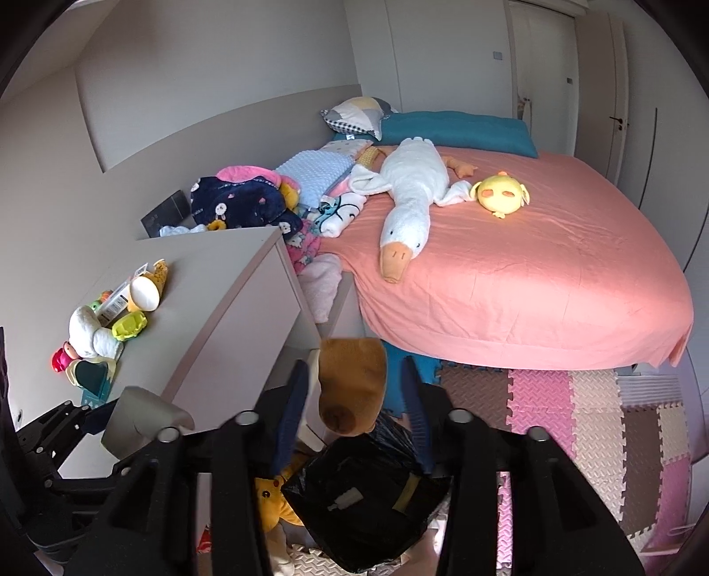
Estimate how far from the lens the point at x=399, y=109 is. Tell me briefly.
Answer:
About 2250 millimeters from the camera.
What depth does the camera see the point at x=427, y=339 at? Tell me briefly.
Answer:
It's about 895 millimeters away.
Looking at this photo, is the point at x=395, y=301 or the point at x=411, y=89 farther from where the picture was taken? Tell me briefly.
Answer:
I think the point at x=411, y=89.
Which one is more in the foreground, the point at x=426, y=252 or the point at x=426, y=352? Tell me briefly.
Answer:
It's the point at x=426, y=252.
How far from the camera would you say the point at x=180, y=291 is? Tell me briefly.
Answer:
About 331 millimeters from the camera.
